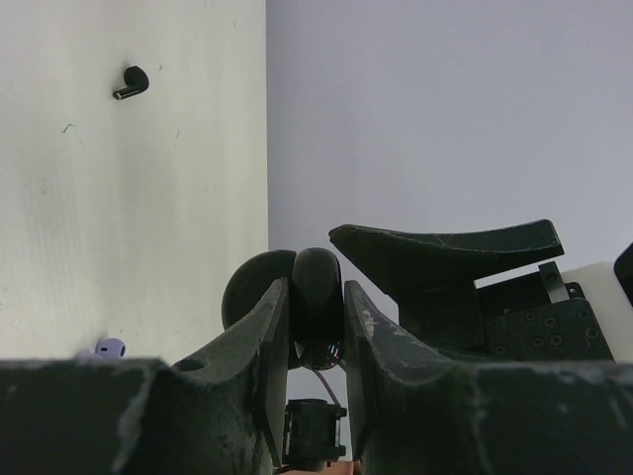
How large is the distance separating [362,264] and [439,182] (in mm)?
579

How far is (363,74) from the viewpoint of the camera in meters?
0.722

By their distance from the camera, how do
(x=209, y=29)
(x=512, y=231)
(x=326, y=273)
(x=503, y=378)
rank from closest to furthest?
(x=503, y=378)
(x=326, y=273)
(x=512, y=231)
(x=209, y=29)

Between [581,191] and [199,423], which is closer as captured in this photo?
[199,423]

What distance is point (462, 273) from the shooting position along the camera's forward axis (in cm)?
21.8

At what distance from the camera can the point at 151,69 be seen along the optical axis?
0.293m

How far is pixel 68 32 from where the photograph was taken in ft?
0.680

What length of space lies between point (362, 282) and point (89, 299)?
613 millimetres

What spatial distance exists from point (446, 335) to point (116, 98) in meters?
0.254

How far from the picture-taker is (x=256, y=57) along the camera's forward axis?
0.603 meters

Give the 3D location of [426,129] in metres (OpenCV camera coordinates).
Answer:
(0.198, -0.204, 0.730)

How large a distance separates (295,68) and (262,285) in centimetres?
66.3

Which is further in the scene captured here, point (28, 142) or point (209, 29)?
point (209, 29)

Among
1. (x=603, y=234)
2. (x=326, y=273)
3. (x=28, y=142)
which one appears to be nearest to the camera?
(x=326, y=273)

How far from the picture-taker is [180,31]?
1.110ft

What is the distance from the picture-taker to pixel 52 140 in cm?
19.9

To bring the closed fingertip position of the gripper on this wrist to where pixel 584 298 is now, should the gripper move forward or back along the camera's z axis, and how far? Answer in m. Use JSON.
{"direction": "forward", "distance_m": 0.049}

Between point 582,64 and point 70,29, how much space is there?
787mm

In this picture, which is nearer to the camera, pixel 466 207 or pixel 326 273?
pixel 326 273

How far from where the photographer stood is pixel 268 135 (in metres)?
0.762

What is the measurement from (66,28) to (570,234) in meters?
0.827

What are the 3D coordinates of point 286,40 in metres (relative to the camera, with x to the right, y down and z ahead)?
(-0.068, -0.370, 0.723)

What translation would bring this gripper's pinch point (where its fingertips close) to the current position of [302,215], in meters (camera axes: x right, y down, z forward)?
(-0.039, -0.063, 0.638)

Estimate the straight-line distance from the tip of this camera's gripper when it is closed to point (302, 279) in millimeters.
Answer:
9

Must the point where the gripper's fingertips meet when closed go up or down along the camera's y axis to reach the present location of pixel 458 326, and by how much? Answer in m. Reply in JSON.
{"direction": "down", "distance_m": 0.031}

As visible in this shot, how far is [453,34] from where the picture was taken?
2.274 feet

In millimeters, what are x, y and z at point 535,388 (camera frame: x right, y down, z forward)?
(18, 13, 33)
